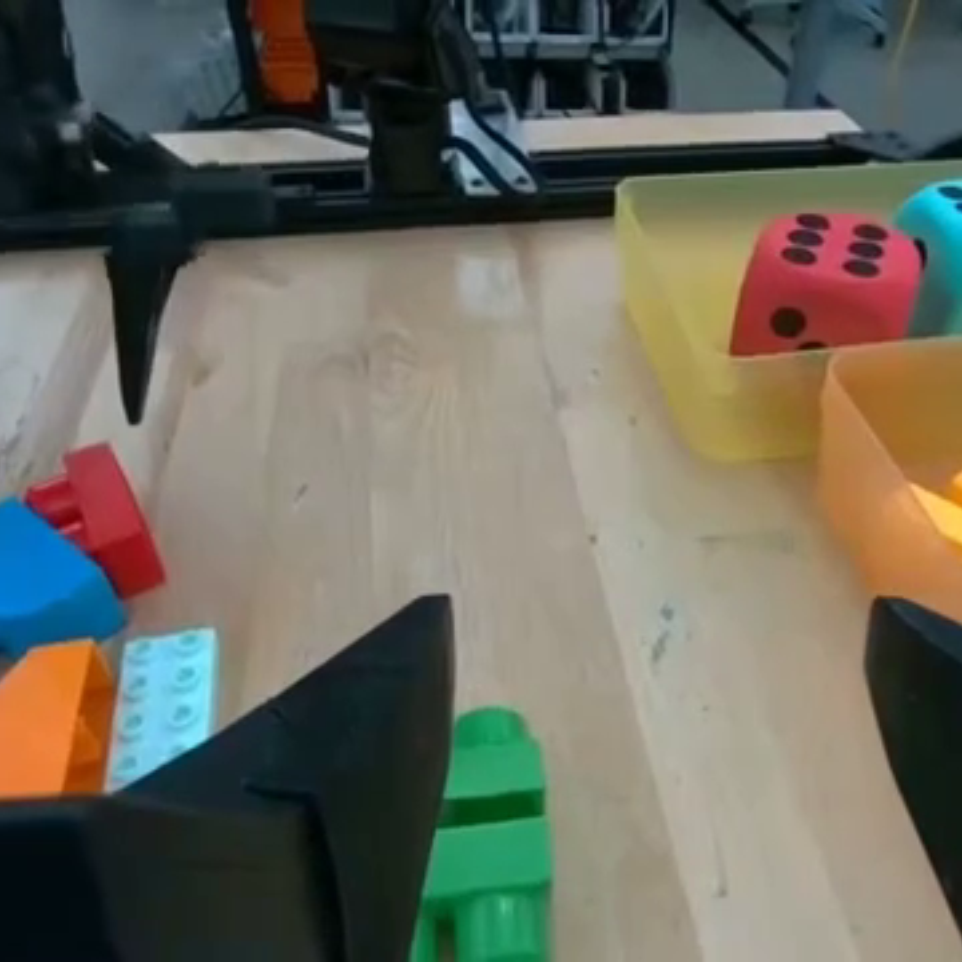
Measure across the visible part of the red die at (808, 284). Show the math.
Physical size ≈ 7.8 cm
Opposite edges: (744, 284), (917, 284)
Size in pixels = 917 - 744 = 173 px
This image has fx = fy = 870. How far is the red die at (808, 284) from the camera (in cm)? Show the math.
Distance from the camera = focal length × physical size / size in pixels = 870 × 7.8 / 173 = 39.2 cm
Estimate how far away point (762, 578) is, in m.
0.364
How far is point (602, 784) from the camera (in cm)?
29.5
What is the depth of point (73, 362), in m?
0.460
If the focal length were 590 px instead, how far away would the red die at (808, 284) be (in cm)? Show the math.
Distance from the camera = focal length × physical size / size in pixels = 590 × 7.8 / 173 = 26.6 cm
